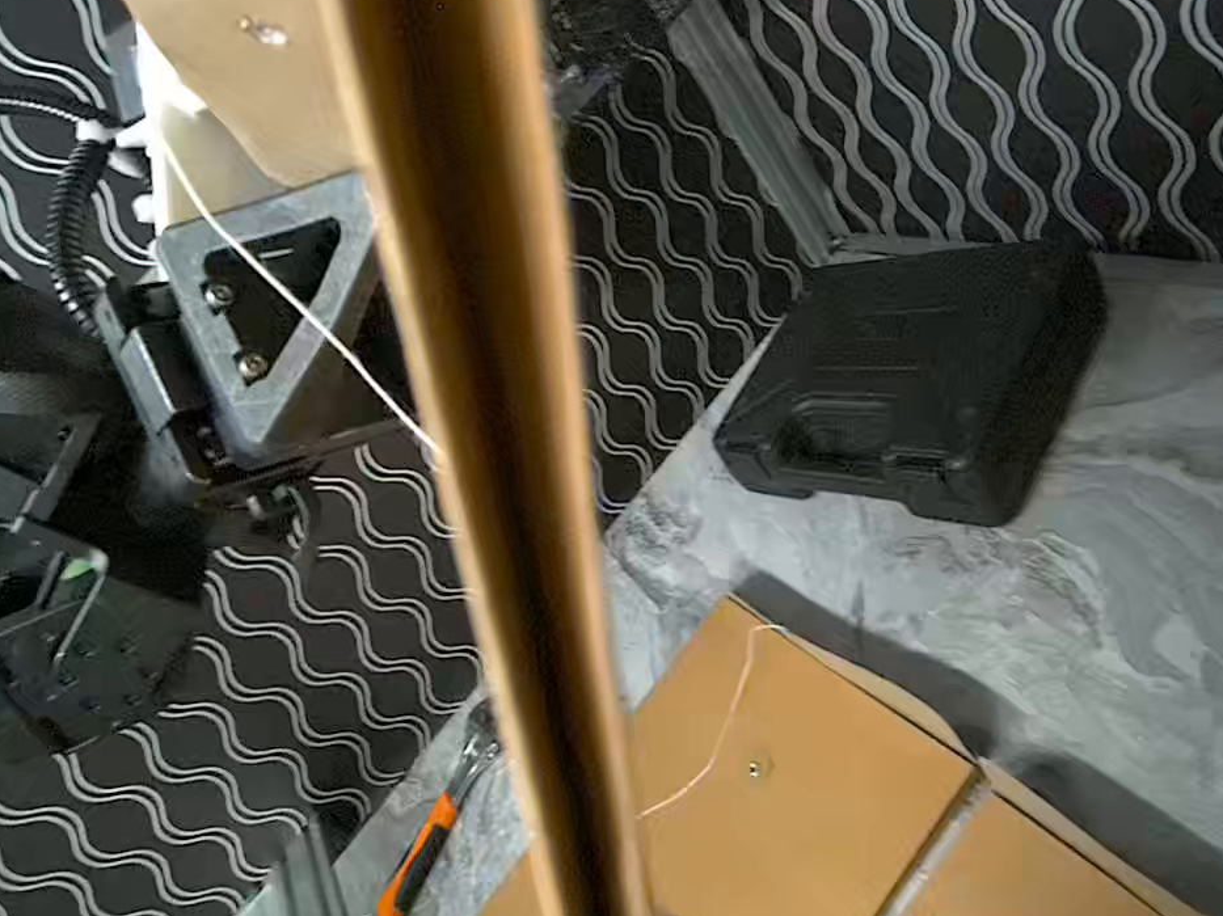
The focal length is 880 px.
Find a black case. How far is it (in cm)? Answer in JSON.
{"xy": [918, 371], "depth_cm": 58.9}
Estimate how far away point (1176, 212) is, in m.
0.598
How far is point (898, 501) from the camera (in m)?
0.586
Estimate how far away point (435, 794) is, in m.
0.729
